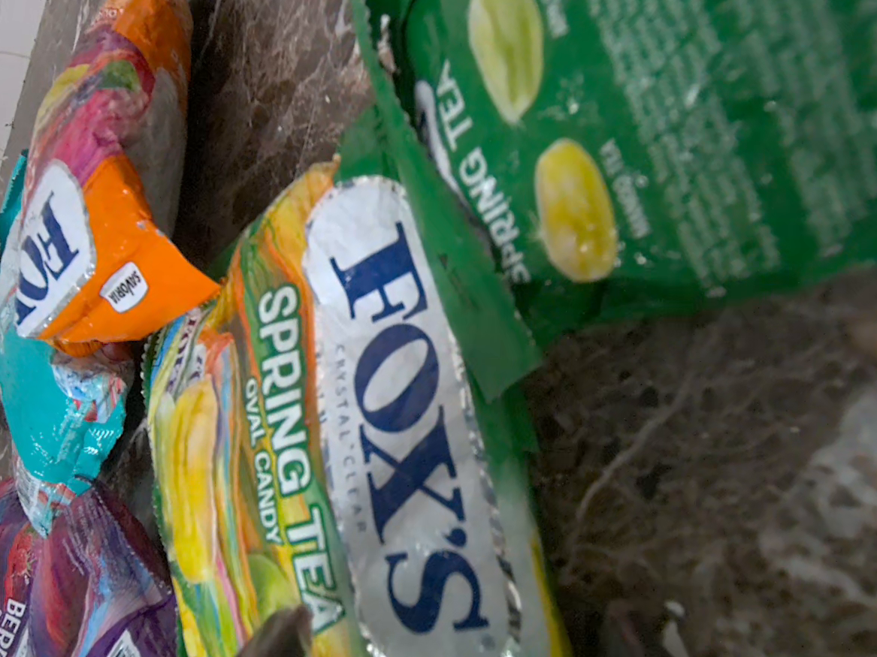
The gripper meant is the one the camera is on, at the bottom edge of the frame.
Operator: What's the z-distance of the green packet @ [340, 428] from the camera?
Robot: Roughly 10.1 cm.
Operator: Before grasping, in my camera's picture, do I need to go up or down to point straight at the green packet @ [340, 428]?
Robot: Up.
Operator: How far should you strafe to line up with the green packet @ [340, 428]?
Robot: 2.1 cm to the left.
